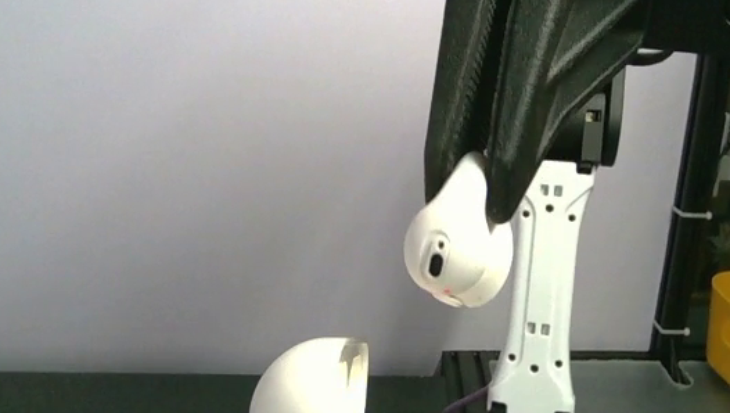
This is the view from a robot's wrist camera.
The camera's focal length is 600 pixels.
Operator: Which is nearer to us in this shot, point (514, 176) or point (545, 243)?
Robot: Looks like point (514, 176).
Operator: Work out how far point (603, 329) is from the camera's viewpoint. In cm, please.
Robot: It's about 77.8 cm away.
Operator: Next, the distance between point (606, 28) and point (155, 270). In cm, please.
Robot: Around 73.5 cm.
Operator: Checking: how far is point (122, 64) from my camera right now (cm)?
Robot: About 69.8 cm.
